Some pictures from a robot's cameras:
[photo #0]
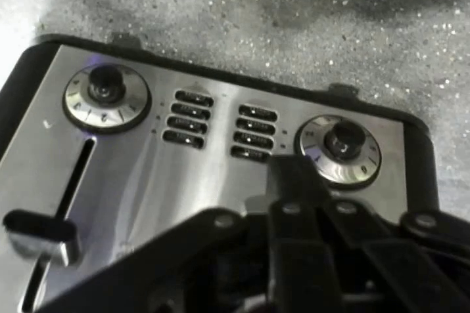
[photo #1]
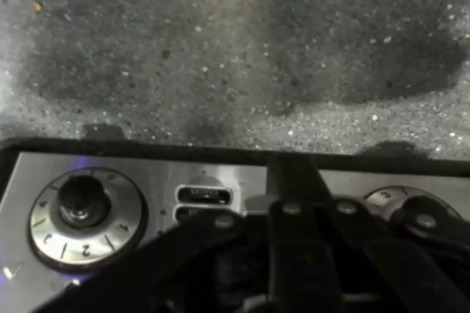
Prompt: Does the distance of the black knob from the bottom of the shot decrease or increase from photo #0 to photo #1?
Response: decrease

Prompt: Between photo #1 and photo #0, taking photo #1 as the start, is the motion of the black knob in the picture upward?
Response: yes

